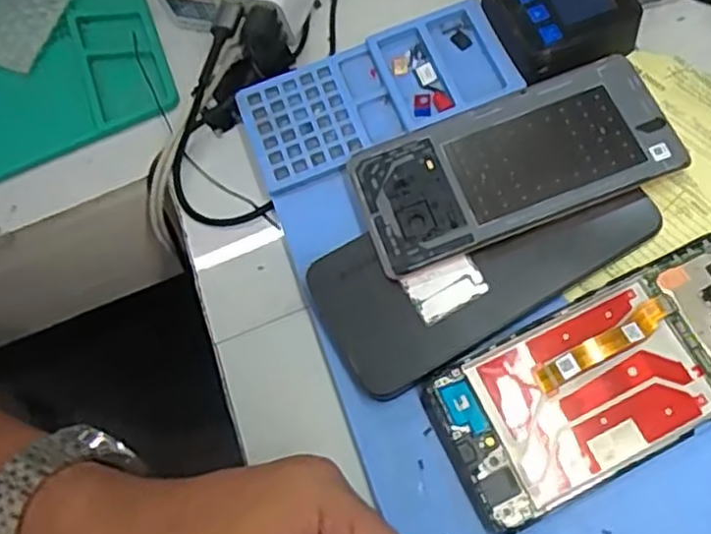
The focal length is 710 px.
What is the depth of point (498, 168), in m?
0.355
